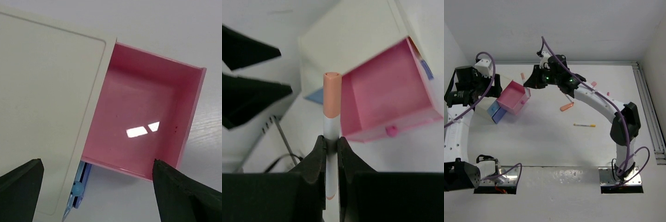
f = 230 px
How far forward, along the gripper's axis, is the white housing at (16, 95) from the tips of the jaws? I need it in cm. -> Roughly 12.5 cm.
Camera view: the white housing at (16, 95) left or right of the gripper? -> Should be left.
